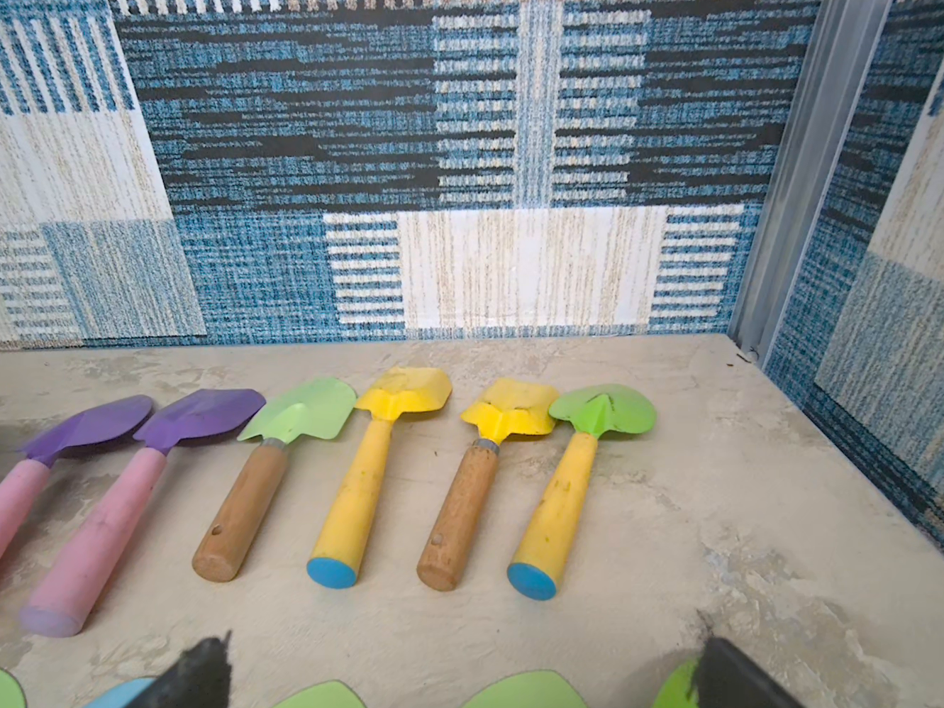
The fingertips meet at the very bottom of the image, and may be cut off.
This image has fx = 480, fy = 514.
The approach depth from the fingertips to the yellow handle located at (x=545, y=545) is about 118 millimetres.
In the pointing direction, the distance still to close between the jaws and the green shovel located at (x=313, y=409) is 246 millimetres.
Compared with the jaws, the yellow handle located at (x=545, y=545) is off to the right.
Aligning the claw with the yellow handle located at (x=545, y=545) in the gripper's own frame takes 38 millimetres right and 75 millimetres down.
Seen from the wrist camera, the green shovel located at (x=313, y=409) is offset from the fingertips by 113 millimetres left.
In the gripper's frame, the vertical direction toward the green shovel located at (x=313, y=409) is down.
